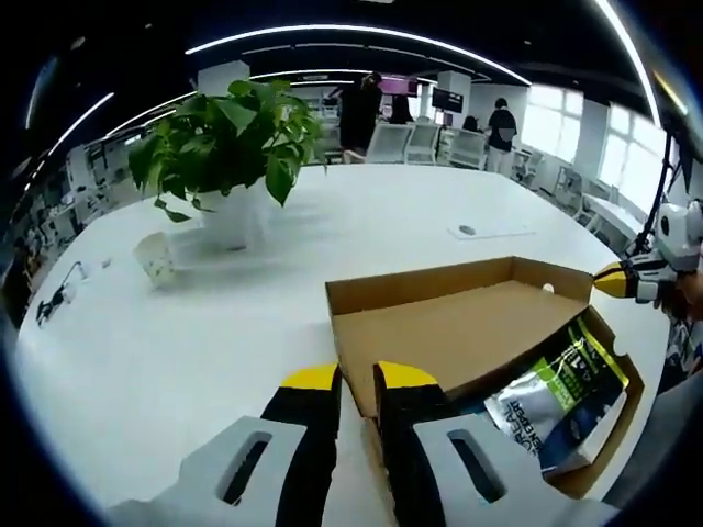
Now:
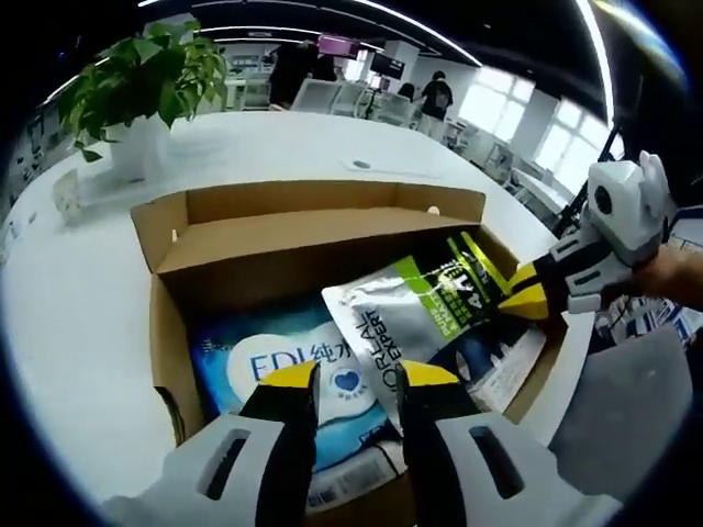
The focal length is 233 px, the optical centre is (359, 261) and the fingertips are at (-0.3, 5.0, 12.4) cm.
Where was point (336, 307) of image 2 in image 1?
[490, 402]
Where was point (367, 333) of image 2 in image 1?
[511, 417]
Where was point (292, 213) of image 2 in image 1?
[428, 301]
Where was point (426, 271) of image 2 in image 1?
[551, 361]
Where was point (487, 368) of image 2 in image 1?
[591, 427]
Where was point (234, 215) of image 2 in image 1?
[375, 306]
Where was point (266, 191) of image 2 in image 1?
[404, 281]
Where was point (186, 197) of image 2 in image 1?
[326, 287]
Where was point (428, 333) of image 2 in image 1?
[553, 409]
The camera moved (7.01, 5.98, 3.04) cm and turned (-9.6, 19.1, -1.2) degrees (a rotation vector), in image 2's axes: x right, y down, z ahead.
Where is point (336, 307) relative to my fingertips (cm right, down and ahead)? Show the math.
Same point in image 1: (490, 402)
Lens distortion: too large to triangulate
Depth: about 16.2 cm
Right of the camera = (x - centre x) * depth / focal length = (336 - 359) * 16.2 / 233 = -1.6 cm
Down from the camera = (y - centre y) * depth / focal length = (307 - 261) * 16.2 / 233 = 3.2 cm
From the fingertips = (right, down, depth) - fingertips = (-1.6, 3.2, 16.2) - (-0.3, 5.0, 12.4) = (-1.3, -1.8, 3.8) cm
Between the fingers? no
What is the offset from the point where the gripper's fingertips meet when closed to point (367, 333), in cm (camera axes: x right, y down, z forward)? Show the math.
Same point in image 1: (511, 417)
Lens distortion: too large to triangulate
Depth: about 15.3 cm
Right of the camera: about 0.5 cm
Down from the camera: about 4.9 cm
From the fingertips = (right, down, depth) - fingertips = (0.5, 4.9, 15.3) - (-0.3, 5.0, 12.4) = (0.8, -0.1, 2.9) cm
Between the fingers? no
